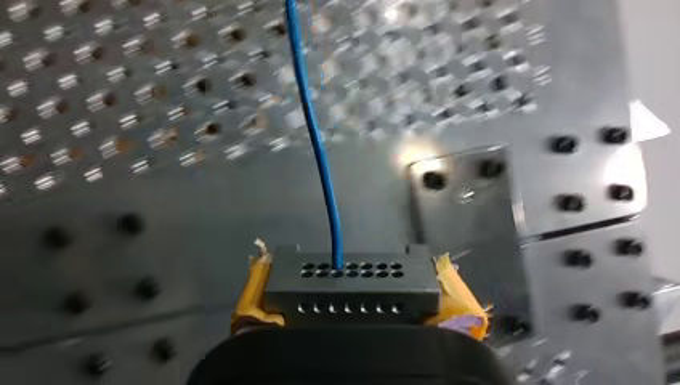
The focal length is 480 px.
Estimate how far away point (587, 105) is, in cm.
24.5
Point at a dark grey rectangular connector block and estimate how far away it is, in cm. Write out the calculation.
Position in the image: (384, 291)
Edge pixels: (267, 286), (438, 286)
Size in the image = 438 - 267 = 171 px
Real size ≈ 4.0 cm
Distance from the camera = focal length * real size / size in the image = 480 * 4.0 / 171 = 11.2 cm
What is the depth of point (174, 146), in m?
0.212
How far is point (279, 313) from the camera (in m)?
0.114
